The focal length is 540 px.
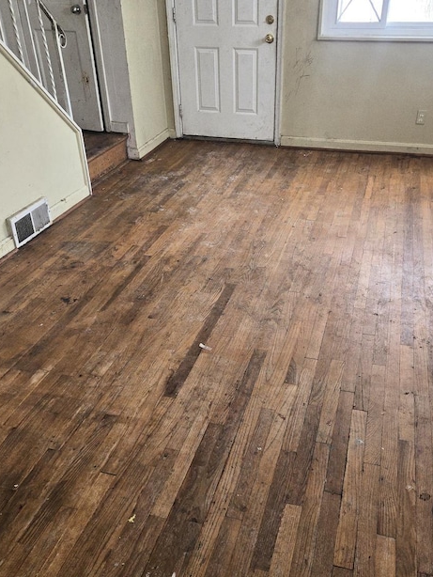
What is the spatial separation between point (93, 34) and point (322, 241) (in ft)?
8.75

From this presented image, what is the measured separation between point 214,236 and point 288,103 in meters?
2.08

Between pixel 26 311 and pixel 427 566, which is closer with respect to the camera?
pixel 427 566

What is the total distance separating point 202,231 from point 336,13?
243 cm

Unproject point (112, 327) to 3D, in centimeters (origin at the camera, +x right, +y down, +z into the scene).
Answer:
(-54, 20, 282)

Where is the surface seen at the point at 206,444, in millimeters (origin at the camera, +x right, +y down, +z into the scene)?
(-40, 607, 2103)

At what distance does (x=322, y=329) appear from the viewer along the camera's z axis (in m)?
2.76

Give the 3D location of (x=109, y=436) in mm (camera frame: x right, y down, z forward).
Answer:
(-424, 588, 2148)

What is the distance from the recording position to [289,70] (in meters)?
4.99

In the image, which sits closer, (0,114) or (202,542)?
(202,542)

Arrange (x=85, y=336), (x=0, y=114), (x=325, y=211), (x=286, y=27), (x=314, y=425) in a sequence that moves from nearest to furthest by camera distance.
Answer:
(x=314, y=425)
(x=85, y=336)
(x=0, y=114)
(x=325, y=211)
(x=286, y=27)

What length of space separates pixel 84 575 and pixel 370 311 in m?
1.89

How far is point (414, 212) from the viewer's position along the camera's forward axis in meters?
3.96

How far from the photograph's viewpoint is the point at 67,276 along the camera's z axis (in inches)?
130

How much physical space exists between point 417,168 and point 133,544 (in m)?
4.07

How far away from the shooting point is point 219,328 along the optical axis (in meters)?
2.79

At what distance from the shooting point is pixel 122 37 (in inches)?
180

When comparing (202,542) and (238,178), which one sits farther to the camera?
(238,178)

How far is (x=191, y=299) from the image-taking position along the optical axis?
304cm

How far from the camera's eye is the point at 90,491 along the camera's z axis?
1.92 metres

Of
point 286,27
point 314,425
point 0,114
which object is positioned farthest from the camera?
point 286,27

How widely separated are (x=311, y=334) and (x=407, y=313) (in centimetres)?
55

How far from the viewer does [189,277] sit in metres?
3.26
